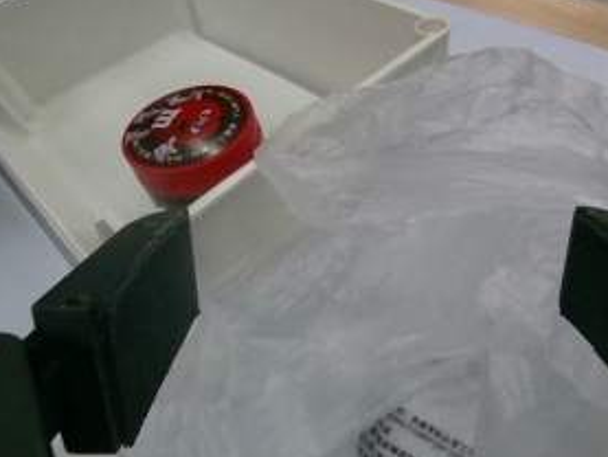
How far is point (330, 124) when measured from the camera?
19.6 cm

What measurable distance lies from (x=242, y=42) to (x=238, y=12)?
0.026 meters

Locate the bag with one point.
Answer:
(437, 229)

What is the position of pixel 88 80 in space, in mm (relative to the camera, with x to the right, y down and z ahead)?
(-178, -124, 416)

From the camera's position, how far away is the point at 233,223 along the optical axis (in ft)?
0.680

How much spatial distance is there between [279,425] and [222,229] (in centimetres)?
8.6

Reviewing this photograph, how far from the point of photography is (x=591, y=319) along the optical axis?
86mm

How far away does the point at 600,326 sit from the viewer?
0.274 ft

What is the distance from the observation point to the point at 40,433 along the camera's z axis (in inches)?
2.05

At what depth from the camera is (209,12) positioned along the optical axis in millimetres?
415

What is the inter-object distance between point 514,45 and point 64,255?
1.154 ft

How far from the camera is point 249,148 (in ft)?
0.746

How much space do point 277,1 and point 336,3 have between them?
6.2 centimetres

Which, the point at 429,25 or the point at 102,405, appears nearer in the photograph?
the point at 102,405

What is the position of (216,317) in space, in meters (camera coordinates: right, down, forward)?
(-0.041, 0.042, 0.234)

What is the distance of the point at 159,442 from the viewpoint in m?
0.216

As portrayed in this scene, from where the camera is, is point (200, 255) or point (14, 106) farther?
point (14, 106)

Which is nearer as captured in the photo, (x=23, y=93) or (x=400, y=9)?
(x=400, y=9)
